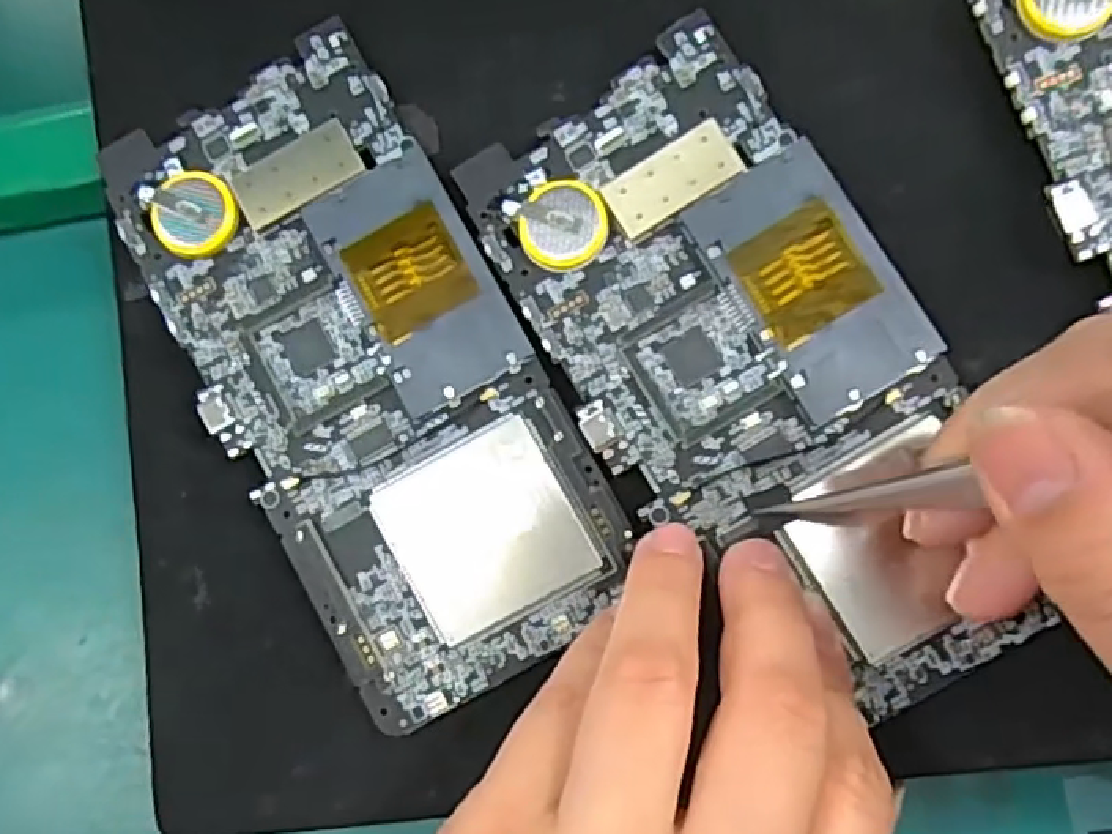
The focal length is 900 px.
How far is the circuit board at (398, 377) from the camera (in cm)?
21.0
